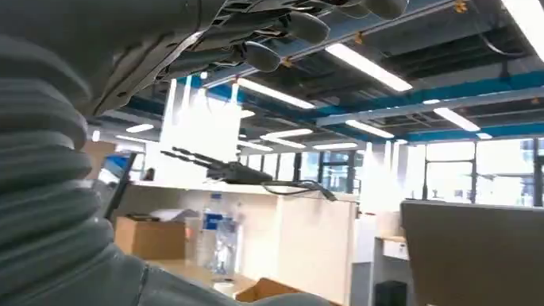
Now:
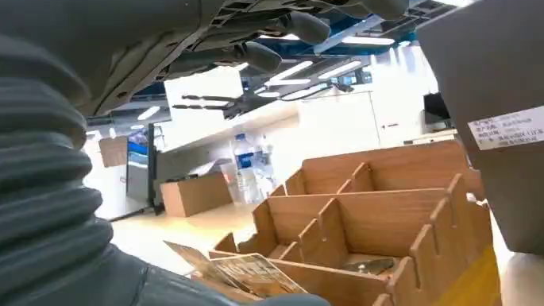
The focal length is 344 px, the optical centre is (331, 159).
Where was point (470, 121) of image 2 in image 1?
[431, 303]
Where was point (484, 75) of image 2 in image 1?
[453, 269]
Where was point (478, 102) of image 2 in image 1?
[442, 290]
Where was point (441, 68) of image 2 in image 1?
[418, 242]
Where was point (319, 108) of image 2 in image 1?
[298, 206]
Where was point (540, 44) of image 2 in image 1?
[508, 266]
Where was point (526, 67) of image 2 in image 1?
[493, 280]
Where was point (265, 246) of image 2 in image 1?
out of view
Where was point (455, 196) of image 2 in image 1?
out of view
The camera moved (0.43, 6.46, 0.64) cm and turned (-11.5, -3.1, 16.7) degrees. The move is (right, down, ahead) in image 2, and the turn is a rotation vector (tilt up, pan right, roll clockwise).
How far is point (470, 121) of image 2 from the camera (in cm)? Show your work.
Match in image 1: (431, 303)
Lens distortion: small
With the camera's turn undone = (431, 303) rotated by (11.5, 3.1, -16.7) degrees = (472, 195)
Parallax in y = 195 − 121 = 74 px
Pixels from centre = 195 − 159 = 36 px
Depth = (focal length × move down − pixels from centre × move ahead) / parallax = (344 × 6.46 − 36 × 0.64) / 74 = (2222.24 − 23.04) / 74 = 2199.2 / 74 = 29.7 cm
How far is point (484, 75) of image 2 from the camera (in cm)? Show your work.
Match in image 1: (453, 269)
Lens distortion: small
With the camera's turn undone = (453, 269) rotated by (11.5, 3.1, -16.7) degrees = (486, 158)
Parallax in y = 158 − 75 = 83 px
Pixels from centre = 158 − 159 = -1 px
Depth = (focal length × move down − pixels from centre × move ahead) / parallax = (344 × 6.46 − (-1) × 0.64) / 83 = (2222.24 − (-0.64)) / 83 = 2222.88 / 83 = 26.8 cm
